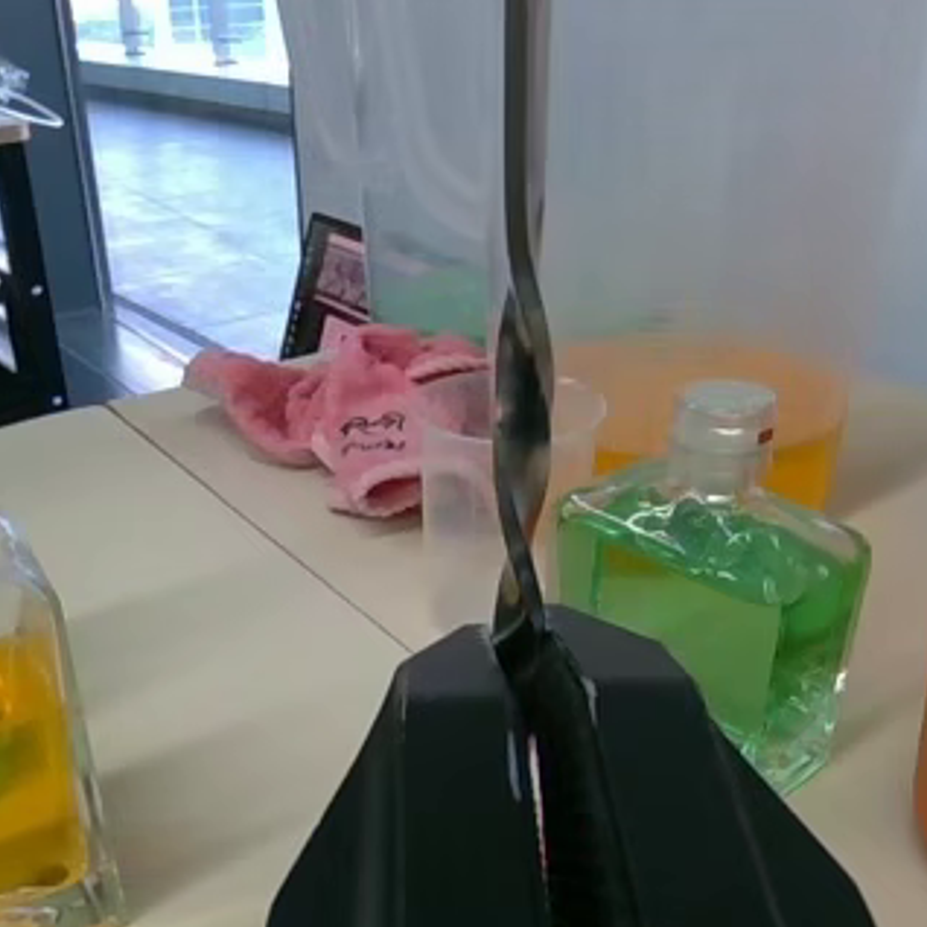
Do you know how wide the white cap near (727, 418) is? The span of the white cap near (727, 418) from edge to edge is 0.029 meters.
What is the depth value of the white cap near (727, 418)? The white cap near (727, 418) lies at roughly 0.341 meters from the camera.
